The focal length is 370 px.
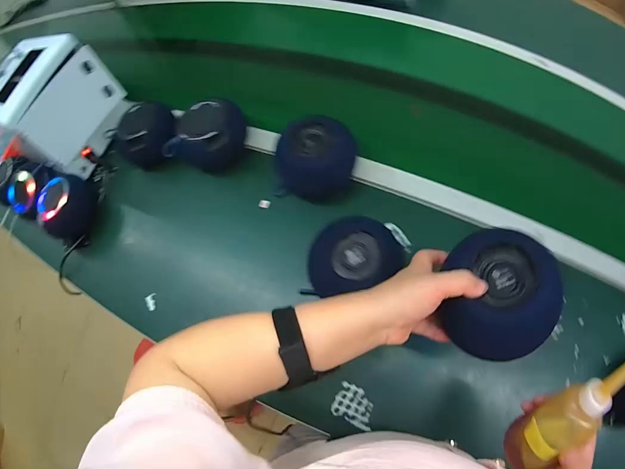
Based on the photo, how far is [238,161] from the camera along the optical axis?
2.082 ft

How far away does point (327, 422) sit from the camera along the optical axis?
0.49 metres

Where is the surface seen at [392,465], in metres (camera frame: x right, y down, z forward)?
(0.052, 0.146, 0.196)

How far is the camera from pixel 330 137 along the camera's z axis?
1.839 feet

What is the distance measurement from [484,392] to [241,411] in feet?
3.29

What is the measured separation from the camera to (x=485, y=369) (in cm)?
48.4

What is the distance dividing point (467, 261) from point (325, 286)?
0.22 m

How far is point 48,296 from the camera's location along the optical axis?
55.81 inches

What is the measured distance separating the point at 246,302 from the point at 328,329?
12.46 inches

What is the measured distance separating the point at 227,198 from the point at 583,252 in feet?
2.01

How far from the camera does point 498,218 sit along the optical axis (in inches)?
20.59

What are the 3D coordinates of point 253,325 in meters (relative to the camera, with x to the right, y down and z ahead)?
(-0.050, 0.078, 0.303)

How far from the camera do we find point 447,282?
0.981ft

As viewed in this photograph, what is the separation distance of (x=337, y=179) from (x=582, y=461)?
1.695 feet

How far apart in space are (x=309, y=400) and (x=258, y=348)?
0.27 m

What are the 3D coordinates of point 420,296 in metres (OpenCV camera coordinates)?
(0.091, 0.051, 0.297)

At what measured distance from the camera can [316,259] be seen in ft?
1.65

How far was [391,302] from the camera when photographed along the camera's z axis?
29.6 centimetres
